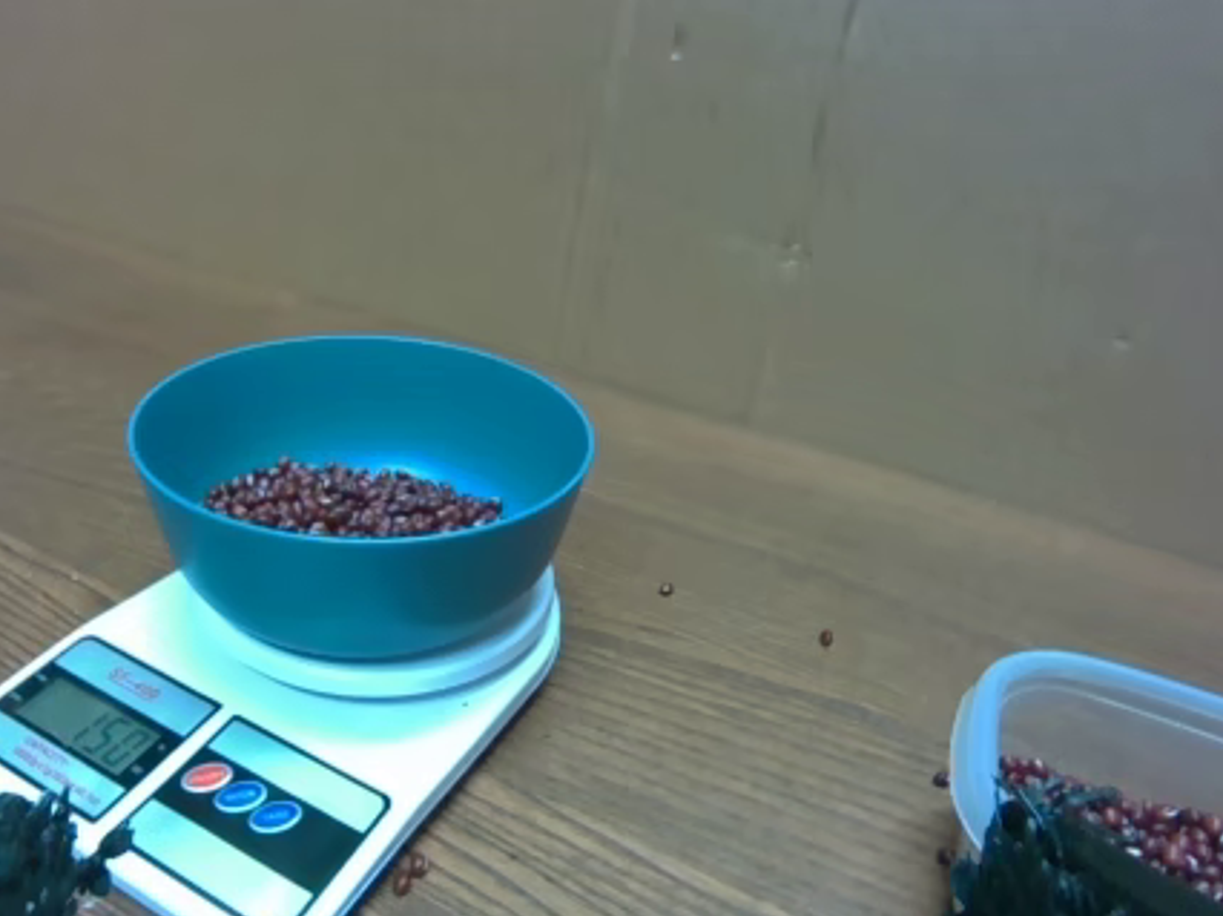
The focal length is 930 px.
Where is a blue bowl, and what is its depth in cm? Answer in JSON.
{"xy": [374, 403], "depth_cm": 42.3}
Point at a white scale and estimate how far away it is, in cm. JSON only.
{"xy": [271, 756], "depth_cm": 30.8}
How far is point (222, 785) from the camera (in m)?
0.30
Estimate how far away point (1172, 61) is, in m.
0.46
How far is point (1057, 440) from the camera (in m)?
0.56
